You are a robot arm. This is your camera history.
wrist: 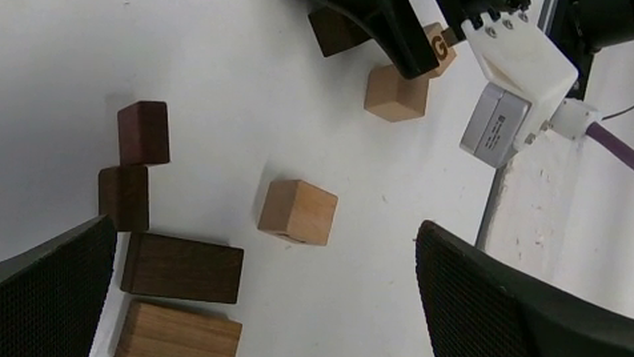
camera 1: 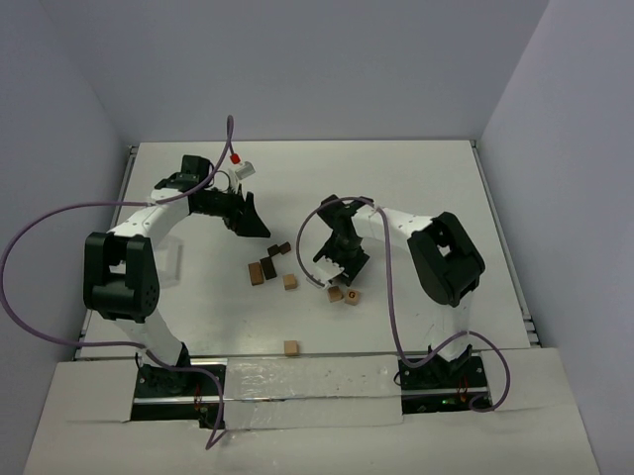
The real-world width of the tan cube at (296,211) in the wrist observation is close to forty-one millimetres.
